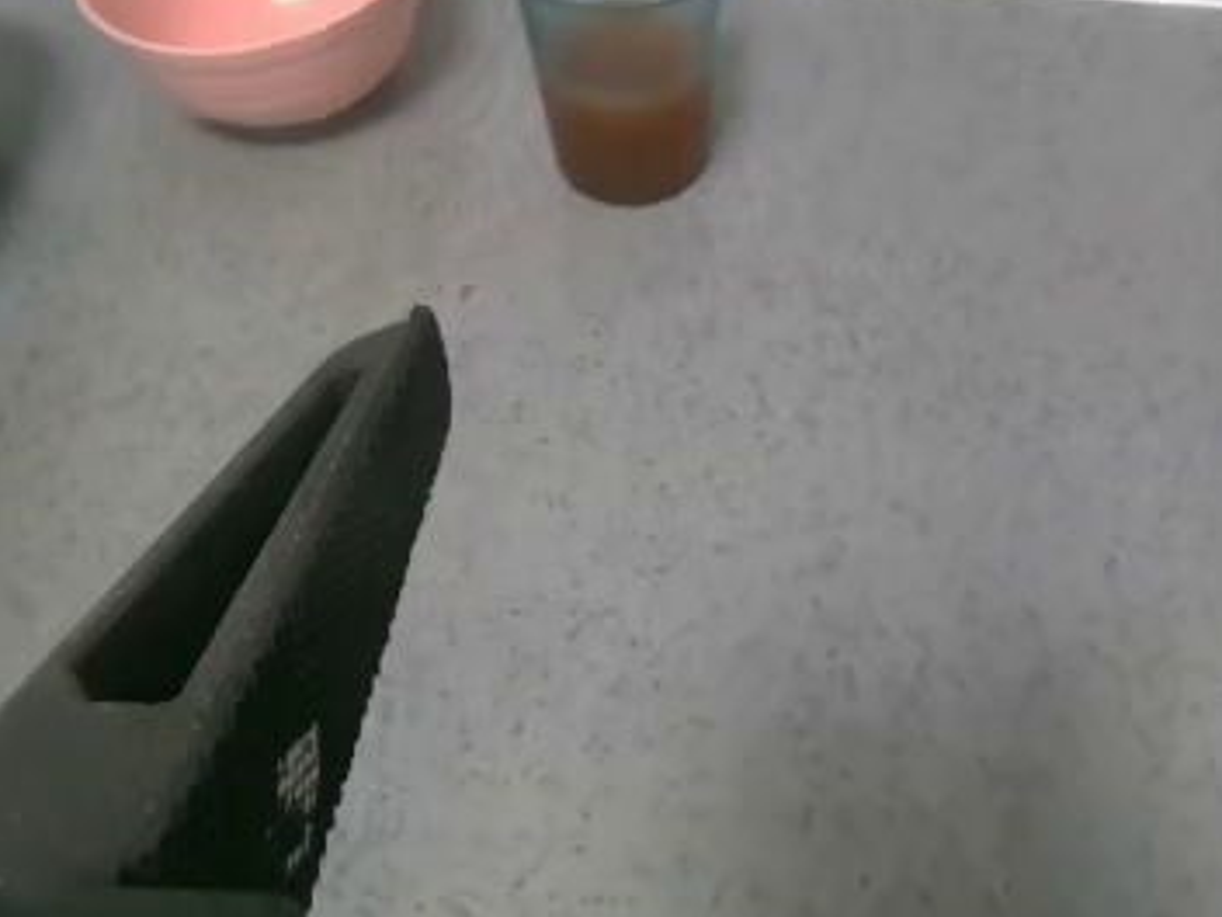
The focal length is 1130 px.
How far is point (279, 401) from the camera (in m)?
0.445
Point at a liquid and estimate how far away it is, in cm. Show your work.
Pixel: (626, 85)
Edge pixels: (546, 114), (709, 114)
Size in the image = 709 - 546 = 163 px
Actual size ≈ 7.0 cm
Distance from the camera = focal length × actual size / size in the image = 1130 × 7.0 / 163 = 48.5 cm
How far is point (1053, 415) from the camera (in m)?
0.449
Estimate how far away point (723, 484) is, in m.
0.426
